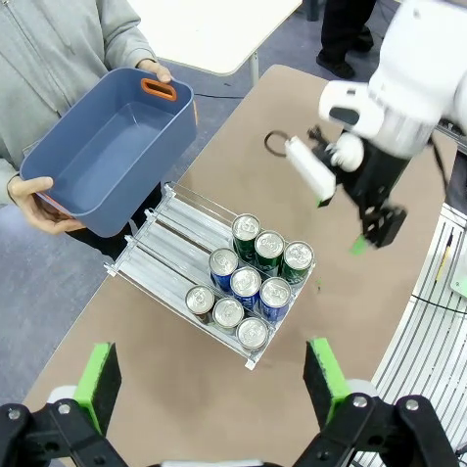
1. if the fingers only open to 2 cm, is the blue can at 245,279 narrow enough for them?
No
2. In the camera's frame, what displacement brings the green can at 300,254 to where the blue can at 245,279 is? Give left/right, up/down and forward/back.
Left 9.4 cm, then down 4.1 cm, then back 0.5 cm
